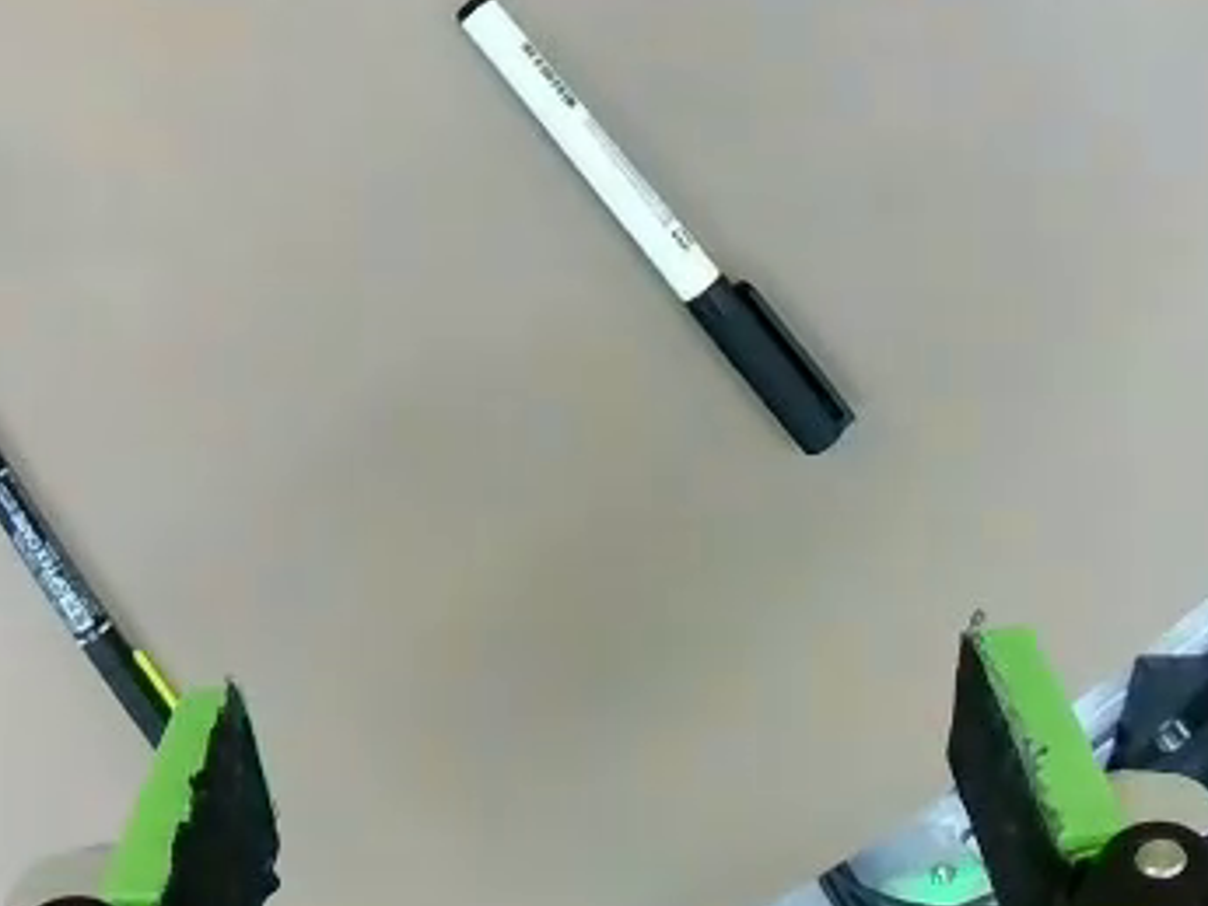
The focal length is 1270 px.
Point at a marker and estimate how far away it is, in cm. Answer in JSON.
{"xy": [730, 313], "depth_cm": 29.9}
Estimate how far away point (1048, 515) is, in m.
0.310
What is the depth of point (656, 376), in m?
0.311
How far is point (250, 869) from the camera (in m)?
0.125
